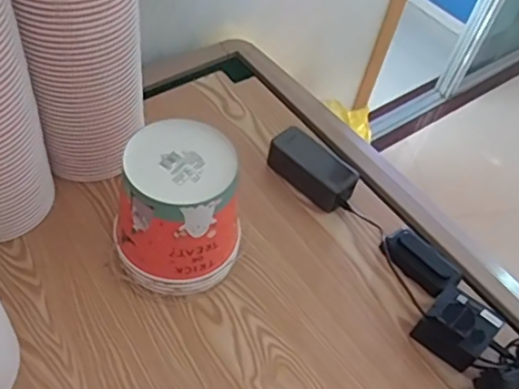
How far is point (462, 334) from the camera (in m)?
0.674
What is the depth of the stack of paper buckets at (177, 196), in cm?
70.4
